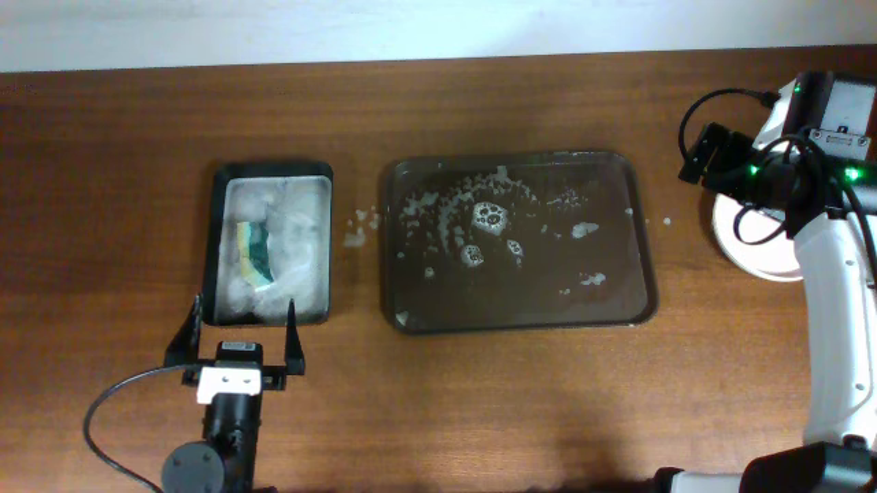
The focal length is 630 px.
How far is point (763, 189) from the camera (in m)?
0.603
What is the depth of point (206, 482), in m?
0.564
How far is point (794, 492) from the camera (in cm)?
42.1
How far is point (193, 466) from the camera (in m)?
0.568
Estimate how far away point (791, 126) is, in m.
0.570
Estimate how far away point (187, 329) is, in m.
0.670
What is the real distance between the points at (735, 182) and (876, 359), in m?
0.281
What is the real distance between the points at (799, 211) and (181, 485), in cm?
58.3
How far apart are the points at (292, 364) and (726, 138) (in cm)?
52.7
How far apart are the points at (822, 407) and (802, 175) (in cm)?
18.3
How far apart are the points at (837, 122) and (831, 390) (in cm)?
23.7
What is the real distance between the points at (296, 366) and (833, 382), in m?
0.503
